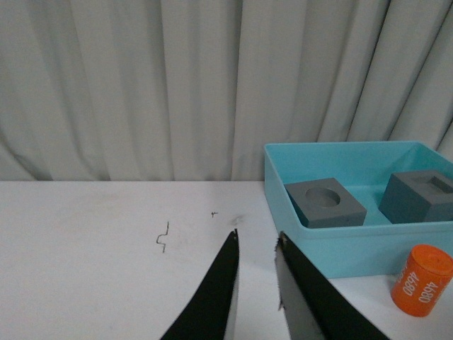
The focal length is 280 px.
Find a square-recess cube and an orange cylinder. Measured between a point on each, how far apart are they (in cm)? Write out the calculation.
Square-recess cube: at (417, 196), depth: about 42.9 cm
Orange cylinder: at (427, 273), depth: about 31.3 cm
Offset in the image plane: about 10.3 cm
Depth offset = 42.9 - 31.3 = 11.6 cm
Straight-line distance = sqrt(offset in the image plane^2 + depth offset^2) = sqrt(10.3^2 + 11.6^2) = 15.5 cm
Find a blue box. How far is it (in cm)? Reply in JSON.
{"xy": [375, 248], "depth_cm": 35.9}
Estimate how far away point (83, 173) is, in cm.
58.4
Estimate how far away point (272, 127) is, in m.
0.53
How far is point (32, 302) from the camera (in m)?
0.36
